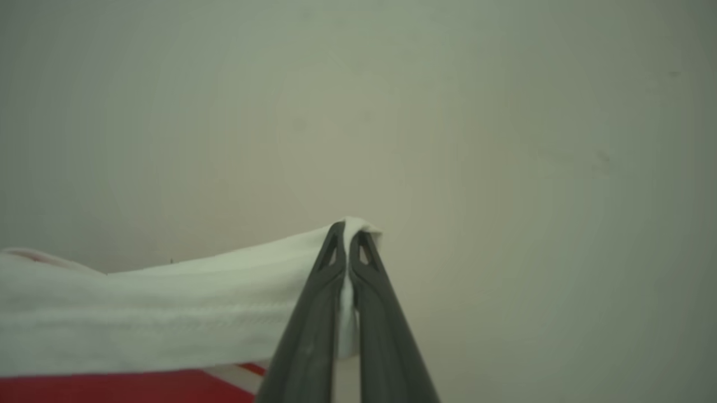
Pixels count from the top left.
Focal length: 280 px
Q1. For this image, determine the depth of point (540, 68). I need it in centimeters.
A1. 29.2 centimeters, roughly.

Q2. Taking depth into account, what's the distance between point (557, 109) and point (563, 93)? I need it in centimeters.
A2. It comes to 1.8 centimeters.

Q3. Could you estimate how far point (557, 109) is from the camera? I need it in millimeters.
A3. Around 290 millimeters.

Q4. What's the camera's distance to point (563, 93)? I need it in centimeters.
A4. 28.9 centimeters.

